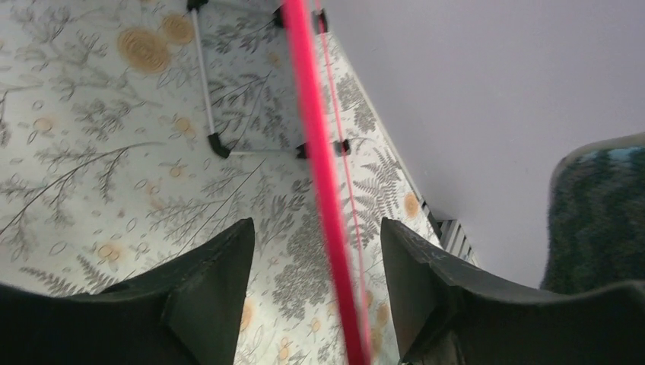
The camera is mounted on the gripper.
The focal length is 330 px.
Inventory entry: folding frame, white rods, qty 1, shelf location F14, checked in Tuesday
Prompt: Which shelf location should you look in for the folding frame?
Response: F14

Prompt: Say whether the thin white stand leg at pixel [205, 91] is located less than 39 cm from the camera that shot this. Reply YES or NO.
Response: YES.

Prompt: Find the depth of pixel [455, 47]. Give it in centimetres. Digits only.
Response: 44.4

Prompt: Next, the distance between the thin white stand leg at pixel [205, 91] and pixel [276, 105]. Give it in centimetres. Digits only.
Response: 8.2

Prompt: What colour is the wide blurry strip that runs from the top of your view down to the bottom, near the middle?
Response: Pinkish red

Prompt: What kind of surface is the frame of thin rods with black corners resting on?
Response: A white surface with a plant pattern

Prompt: Tell me the distance between the camera and pixel [122, 97]. Give it in centimetres. Digits only.
Response: 25.3

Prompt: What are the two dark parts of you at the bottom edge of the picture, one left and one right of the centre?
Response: Fingers

